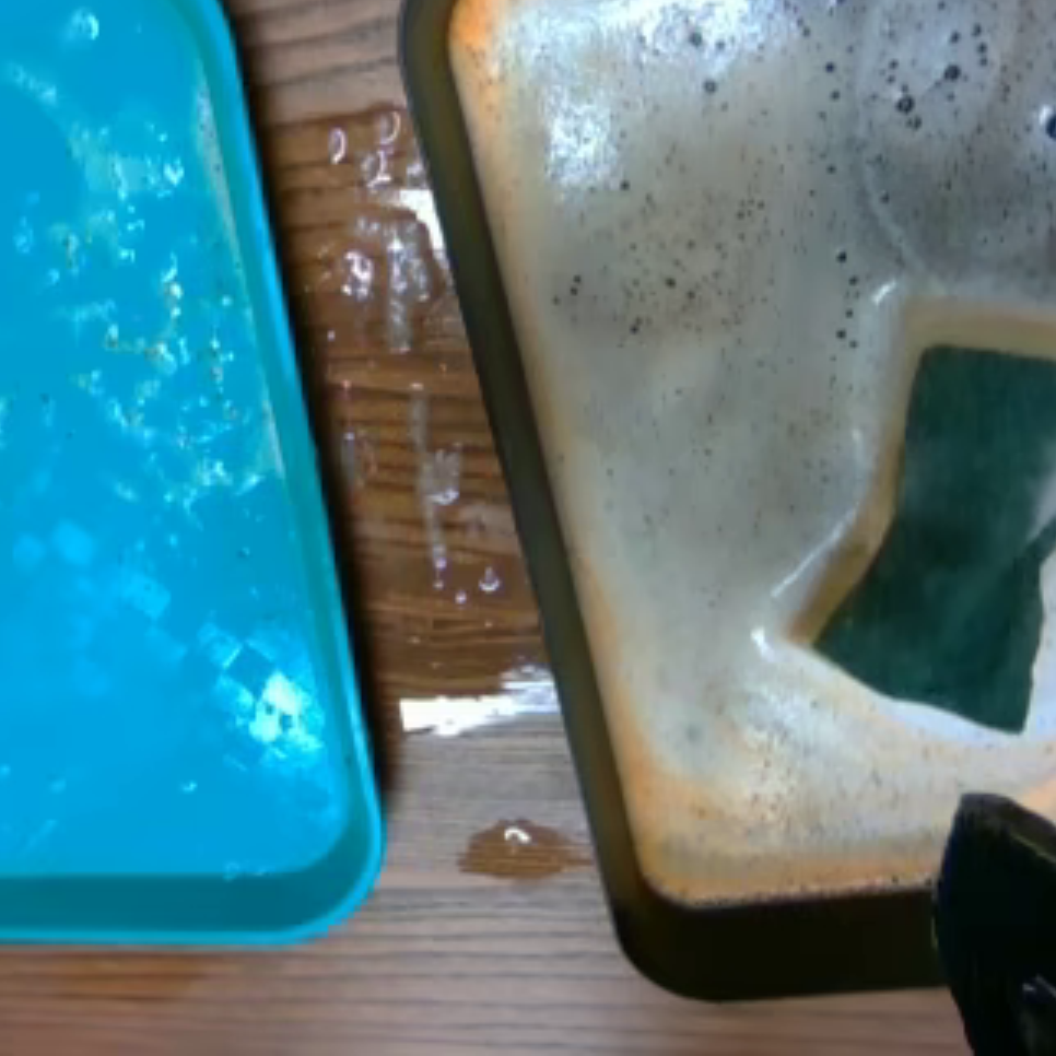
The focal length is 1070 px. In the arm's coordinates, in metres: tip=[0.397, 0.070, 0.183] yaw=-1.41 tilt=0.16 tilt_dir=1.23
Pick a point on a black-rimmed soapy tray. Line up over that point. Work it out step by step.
Black-rimmed soapy tray: pixel (513, 434)
Where the gripper would land: (531, 357)
Gap right in the image: about -0.004 m
Gap up in the image: about -0.019 m
Image right, in the arm's axes = (cos(yaw), sin(yaw)) = (cos(-1.41), sin(-1.41)) = (0.160, -0.987)
Image up, in the arm's axes = (-sin(yaw), cos(yaw)) = (0.987, 0.160)
Move = gap right * image right + gap up * image up = -0.004 * (0.160, -0.987) + (-0.019) * (0.987, 0.160) = (-0.019, 0.001) m
New position = tip + move = (0.397, 0.070) + (-0.019, 0.001) = (0.378, 0.071) m
Length of the move = sqrt((-0.019)^2 + 0.001^2) = 0.019 m
Lined up before moving (within 0.02 m)? 0.019 < 0.02, so yes
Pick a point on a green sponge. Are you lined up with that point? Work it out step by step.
Green sponge: pixel (992, 536)
Where the gripper would land: (531, 357)
Gap right in the image: about 0.105 m
Gap up in the image: about -0.030 m
Image right, in the arm's axes = (cos(yaw), sin(yaw)) = (cos(-1.41), sin(-1.41)) = (0.160, -0.987)
Image up, in the arm's axes = (-sin(yaw), cos(yaw)) = (0.987, 0.160)
Move = gap right * image right + gap up * image up = 0.105 * (0.160, -0.987) + (-0.030) * (0.987, 0.160) = (-0.013, -0.108) m
New position = tip + move = (0.397, 0.070) + (-0.013, -0.108) = (0.384, -0.038) m
Length of the move = sqrt((-0.013)^2 + (-0.108)^2) = 0.109 m
Lined up (within 0.02 m)? 0.109 >= 0.02, so no
